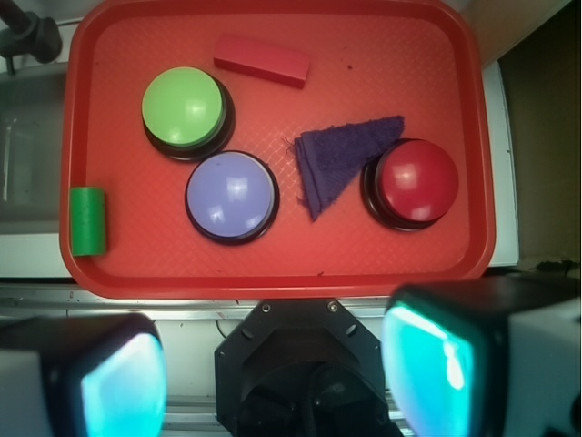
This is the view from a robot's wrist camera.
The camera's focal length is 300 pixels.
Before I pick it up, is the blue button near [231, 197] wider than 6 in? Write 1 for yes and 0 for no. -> 0
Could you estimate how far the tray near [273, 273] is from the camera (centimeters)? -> 28.5
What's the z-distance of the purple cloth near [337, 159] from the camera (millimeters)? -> 274
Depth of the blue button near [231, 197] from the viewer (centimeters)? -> 25.4
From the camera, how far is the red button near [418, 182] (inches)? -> 10.0
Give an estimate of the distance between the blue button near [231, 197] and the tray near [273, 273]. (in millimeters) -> 84
